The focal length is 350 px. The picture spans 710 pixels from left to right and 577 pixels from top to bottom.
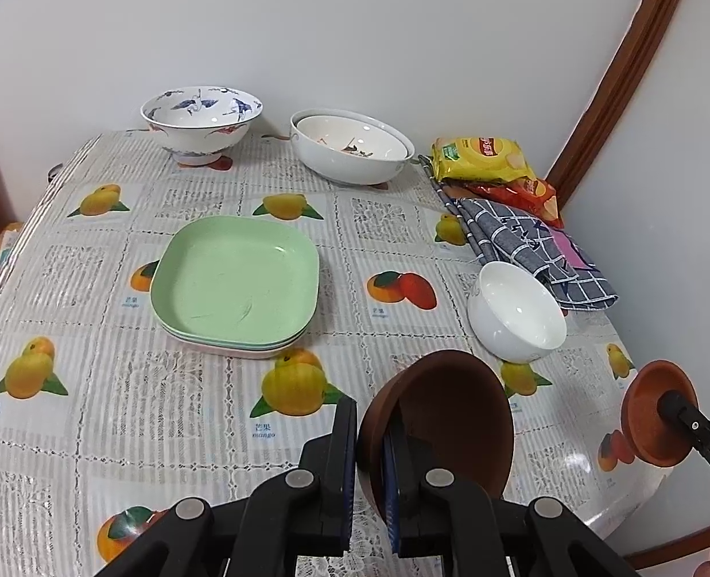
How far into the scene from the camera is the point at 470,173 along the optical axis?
0.577 metres

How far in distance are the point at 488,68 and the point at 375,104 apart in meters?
0.234

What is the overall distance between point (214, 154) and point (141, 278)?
226mm

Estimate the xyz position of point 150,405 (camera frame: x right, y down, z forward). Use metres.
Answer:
(-0.159, 0.086, 0.229)

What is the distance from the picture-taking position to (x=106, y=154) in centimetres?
42.4

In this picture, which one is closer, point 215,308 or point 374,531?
point 374,531

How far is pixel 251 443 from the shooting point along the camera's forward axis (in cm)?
23.6

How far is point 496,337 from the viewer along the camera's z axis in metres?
0.330

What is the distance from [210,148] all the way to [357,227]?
22.8 cm

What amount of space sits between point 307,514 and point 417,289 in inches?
13.81

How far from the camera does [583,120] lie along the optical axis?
2.077ft

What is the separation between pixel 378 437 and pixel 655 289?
0.725 metres

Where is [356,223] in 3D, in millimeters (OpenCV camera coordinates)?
(2, -86, 457)

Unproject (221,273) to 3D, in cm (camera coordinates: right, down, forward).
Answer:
(-12.7, -1.6, 31.9)

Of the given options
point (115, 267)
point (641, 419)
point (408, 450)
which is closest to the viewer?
point (408, 450)

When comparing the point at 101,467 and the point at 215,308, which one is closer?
the point at 101,467

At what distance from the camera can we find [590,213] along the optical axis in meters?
0.680

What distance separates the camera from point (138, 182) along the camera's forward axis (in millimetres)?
399

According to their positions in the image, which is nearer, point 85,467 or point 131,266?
point 85,467

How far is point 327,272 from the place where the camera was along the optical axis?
37.8cm

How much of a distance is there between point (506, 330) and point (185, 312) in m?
0.297

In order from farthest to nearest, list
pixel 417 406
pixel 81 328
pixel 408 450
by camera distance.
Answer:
pixel 81 328
pixel 417 406
pixel 408 450

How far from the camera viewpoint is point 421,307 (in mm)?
386
